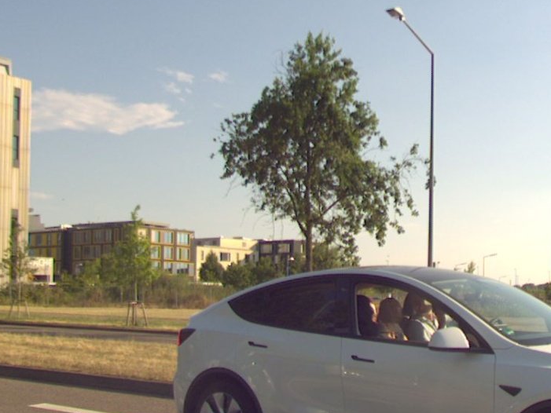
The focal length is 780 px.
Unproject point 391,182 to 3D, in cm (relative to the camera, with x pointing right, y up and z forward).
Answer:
(408, 82, 2724)

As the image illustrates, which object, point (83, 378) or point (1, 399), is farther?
point (83, 378)

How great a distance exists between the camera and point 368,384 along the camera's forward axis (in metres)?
5.34

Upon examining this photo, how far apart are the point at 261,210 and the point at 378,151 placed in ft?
20.2

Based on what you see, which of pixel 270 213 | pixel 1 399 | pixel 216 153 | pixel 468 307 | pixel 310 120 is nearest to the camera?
pixel 468 307

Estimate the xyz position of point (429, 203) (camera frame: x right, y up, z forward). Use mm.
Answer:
(5146, 106, 25794)

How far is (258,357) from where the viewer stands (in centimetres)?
605

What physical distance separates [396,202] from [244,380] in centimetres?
2158

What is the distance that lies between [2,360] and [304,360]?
32.3ft

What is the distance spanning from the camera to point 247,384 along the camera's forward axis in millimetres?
5938

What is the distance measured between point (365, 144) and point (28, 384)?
21.3 metres

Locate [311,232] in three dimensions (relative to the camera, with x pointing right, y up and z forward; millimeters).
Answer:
(1395, -918, 29030)

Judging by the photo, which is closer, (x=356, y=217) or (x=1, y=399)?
(x=1, y=399)

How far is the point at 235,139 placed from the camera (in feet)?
94.2

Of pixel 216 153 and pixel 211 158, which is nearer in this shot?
pixel 211 158

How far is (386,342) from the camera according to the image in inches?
212

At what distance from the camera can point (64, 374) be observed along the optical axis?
11.9 metres

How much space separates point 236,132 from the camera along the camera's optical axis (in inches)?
1212

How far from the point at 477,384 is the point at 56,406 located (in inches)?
256

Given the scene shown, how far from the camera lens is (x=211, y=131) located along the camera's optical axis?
2837 cm

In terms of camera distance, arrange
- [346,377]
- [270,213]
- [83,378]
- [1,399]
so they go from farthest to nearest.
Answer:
[270,213]
[83,378]
[1,399]
[346,377]

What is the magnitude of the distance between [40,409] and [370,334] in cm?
537

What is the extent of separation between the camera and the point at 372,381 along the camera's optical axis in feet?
17.4
